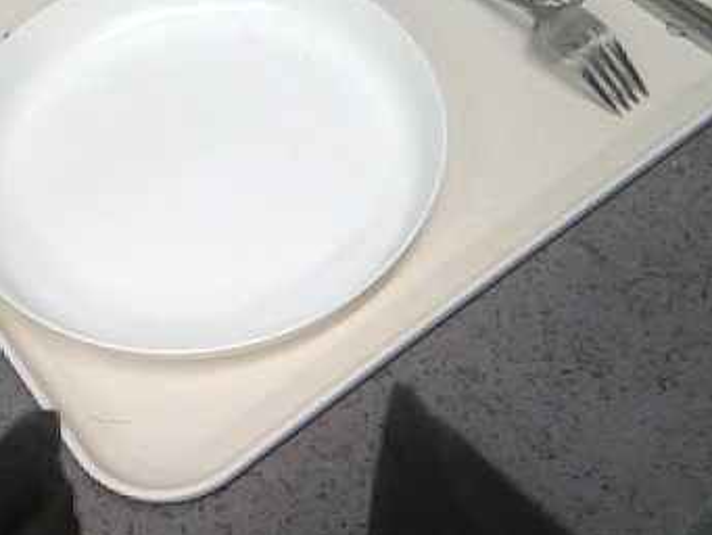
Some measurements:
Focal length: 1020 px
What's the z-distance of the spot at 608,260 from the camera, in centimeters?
Roughly 36.3 cm from the viewpoint.
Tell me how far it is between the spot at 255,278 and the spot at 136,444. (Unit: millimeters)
I get 70 mm.
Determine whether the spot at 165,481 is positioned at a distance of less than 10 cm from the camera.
No.
